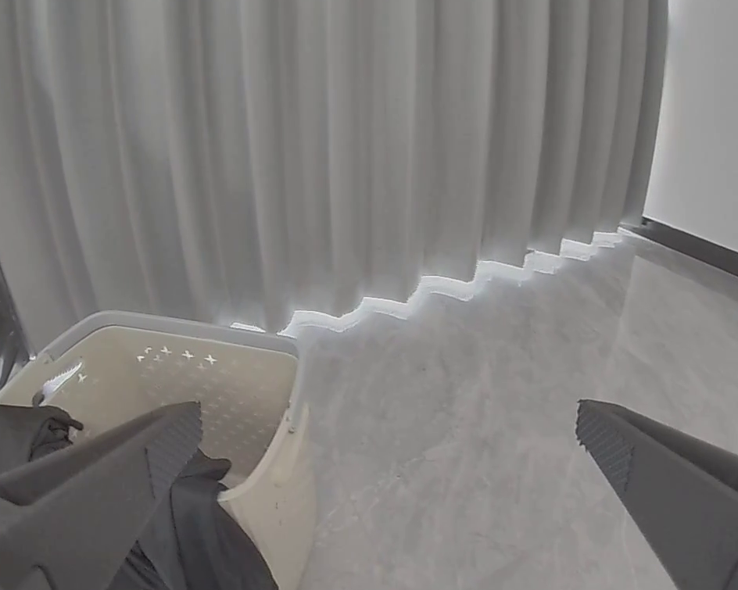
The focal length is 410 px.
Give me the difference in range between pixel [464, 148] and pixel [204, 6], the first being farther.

387 mm

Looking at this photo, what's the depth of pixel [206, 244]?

942 mm

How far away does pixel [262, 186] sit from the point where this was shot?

891 mm

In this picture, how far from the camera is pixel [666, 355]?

965 mm

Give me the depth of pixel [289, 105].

878 mm

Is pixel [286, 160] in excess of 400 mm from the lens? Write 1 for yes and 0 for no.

1

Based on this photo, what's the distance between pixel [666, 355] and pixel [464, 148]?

815 mm

